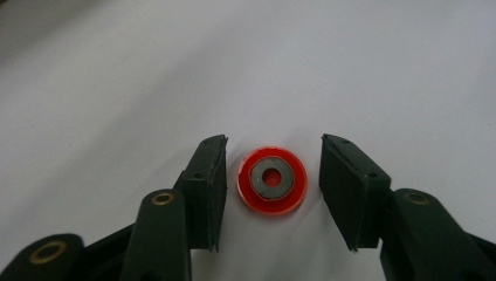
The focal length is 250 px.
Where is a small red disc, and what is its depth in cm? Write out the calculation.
Location: (271, 207)
Endpoints: (238, 180), (305, 180)
Apparent size = 305 - 238 = 67 px
Physical size ≈ 2.8 cm
Depth = focal length * physical size / apparent size = 250 * 2.8 / 67 = 10.4 cm
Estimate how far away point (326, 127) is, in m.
0.124
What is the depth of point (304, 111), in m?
0.127
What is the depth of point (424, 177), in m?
0.114
